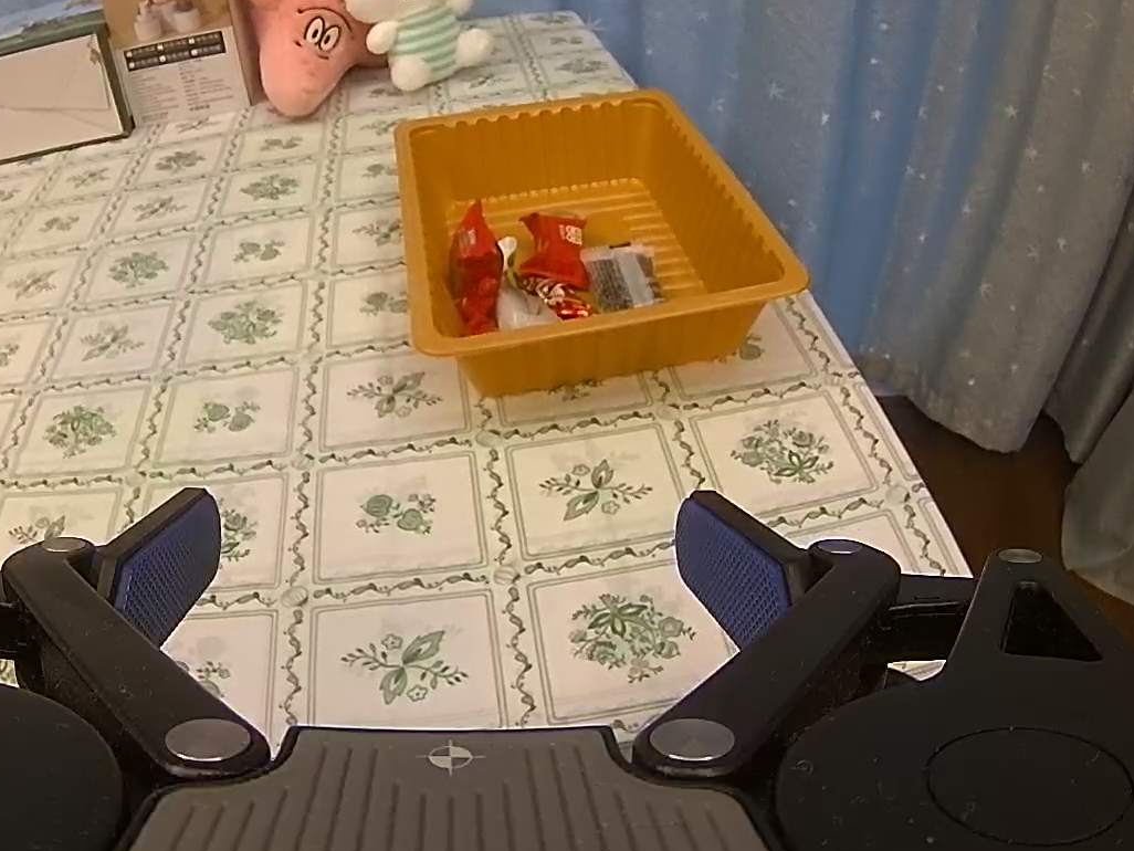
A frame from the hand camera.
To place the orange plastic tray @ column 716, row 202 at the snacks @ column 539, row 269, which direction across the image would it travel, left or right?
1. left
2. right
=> 1
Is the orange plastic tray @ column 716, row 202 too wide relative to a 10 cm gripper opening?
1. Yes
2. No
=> 1
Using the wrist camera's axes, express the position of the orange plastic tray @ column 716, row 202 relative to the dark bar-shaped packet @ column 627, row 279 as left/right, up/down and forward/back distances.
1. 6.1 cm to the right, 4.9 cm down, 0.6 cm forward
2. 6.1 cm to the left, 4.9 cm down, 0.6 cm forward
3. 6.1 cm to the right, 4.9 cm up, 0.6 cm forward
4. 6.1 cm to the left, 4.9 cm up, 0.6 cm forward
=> 3
